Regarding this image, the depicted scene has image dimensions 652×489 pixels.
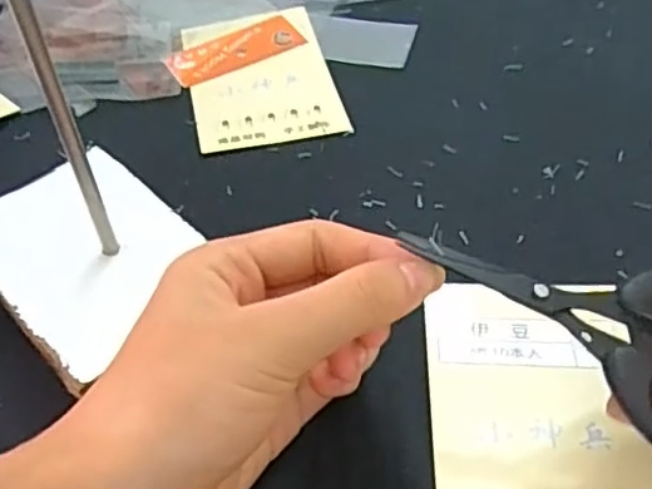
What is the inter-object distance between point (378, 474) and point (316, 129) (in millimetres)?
173

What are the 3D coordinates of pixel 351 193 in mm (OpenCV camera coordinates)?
(11, -21, 319)

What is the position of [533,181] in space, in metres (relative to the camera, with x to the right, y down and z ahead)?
(0.088, -0.027, 0.324)

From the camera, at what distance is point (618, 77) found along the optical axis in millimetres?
372

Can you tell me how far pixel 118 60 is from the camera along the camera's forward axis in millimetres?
386

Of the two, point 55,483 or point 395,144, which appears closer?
point 55,483

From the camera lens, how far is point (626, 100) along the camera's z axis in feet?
1.178

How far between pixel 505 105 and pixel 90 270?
20.5cm

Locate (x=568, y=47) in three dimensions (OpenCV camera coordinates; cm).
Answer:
(12.3, -10.0, 38.9)

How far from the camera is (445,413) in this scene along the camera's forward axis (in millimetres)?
245

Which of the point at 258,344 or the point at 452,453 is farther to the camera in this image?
the point at 452,453

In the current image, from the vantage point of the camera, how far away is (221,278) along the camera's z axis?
219 millimetres

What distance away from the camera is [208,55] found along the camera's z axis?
391mm

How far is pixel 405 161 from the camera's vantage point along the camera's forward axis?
0.332 m

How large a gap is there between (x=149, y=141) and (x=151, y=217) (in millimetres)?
70

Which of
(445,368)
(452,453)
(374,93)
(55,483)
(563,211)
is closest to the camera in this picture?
(55,483)

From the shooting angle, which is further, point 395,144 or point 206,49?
point 206,49

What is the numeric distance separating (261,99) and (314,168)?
0.057m

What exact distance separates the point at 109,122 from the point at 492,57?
0.631 feet

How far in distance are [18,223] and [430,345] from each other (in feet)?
0.530

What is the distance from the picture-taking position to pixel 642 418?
20.1cm

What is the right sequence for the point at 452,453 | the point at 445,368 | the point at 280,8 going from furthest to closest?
1. the point at 280,8
2. the point at 445,368
3. the point at 452,453

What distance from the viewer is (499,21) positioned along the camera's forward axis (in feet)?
1.334
